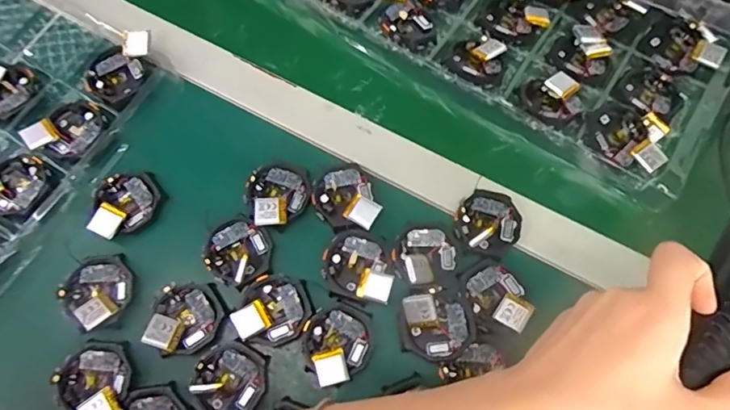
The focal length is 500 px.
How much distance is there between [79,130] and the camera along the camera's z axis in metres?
0.40

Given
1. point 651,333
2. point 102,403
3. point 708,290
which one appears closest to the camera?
point 651,333

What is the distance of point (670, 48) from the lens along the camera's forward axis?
45.0cm

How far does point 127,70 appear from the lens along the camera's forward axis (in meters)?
0.43

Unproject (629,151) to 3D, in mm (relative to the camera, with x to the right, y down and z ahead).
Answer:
(209, -42, 398)

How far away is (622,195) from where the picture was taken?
0.41 metres

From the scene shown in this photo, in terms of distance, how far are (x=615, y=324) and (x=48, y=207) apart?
15.48 inches

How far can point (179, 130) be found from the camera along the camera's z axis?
41.5 cm

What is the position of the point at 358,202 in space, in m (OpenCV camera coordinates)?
(-0.005, -0.002, 0.381)

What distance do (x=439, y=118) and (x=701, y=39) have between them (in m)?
0.24

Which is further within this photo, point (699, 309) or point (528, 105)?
point (528, 105)

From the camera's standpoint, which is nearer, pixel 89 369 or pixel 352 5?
pixel 89 369

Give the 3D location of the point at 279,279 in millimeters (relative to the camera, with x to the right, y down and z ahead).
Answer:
(-62, 54, 367)

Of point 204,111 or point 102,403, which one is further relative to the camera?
point 204,111

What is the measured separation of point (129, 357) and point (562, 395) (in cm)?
28.1

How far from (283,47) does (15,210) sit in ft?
0.82

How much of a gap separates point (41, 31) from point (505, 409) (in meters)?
0.48

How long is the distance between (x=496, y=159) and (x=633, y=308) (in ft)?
0.62

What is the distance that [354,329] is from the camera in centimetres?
35.4

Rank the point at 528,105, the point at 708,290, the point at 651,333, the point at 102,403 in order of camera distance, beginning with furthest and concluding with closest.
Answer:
the point at 528,105
the point at 102,403
the point at 708,290
the point at 651,333

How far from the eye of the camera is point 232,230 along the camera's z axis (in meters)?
0.38

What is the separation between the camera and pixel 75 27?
444mm

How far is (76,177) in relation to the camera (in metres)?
0.39
